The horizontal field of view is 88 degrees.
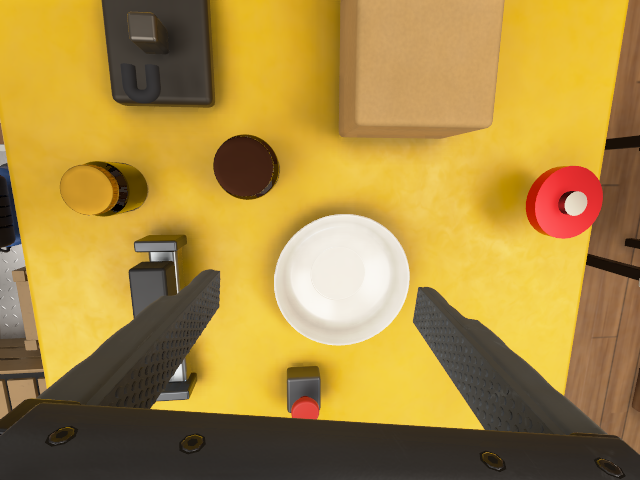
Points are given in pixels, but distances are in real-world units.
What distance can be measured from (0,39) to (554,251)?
3.127 feet

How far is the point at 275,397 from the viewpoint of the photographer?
2.034ft

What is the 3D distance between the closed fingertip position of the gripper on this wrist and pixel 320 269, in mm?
368

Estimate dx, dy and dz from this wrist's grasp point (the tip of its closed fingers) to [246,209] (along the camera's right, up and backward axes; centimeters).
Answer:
(-12.1, 8.6, -34.3)

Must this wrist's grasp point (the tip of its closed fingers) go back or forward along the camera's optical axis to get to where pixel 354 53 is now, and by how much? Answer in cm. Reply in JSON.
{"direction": "forward", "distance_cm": 19.8}

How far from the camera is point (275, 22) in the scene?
49.9 centimetres

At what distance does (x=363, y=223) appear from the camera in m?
0.533

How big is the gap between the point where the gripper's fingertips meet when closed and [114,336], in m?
0.114

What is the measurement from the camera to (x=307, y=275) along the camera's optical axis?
57.0cm

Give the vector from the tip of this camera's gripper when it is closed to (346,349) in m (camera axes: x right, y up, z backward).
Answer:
(0.050, -0.168, -0.410)

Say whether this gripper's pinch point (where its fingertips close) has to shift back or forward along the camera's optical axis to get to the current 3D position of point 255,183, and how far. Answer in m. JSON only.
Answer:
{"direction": "forward", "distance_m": 0.229}

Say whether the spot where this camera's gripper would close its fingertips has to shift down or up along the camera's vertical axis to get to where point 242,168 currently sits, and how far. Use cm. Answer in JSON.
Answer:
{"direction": "up", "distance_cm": 12.8}

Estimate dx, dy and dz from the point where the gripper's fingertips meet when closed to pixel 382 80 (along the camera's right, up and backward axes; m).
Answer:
(0.076, 0.226, -0.192)

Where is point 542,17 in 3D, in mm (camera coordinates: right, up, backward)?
(360, 360, -536)

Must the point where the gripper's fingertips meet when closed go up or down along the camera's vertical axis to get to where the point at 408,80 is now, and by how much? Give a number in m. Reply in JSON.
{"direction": "up", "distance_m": 0.228}

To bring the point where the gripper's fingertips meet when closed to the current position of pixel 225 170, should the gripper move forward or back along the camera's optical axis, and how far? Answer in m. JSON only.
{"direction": "forward", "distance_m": 0.222}

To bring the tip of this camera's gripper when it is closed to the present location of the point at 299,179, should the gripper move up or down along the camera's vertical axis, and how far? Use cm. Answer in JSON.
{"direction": "up", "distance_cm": 13.5}

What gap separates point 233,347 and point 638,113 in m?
1.770

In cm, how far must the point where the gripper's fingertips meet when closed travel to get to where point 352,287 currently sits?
38.8

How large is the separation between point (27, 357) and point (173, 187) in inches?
30.29
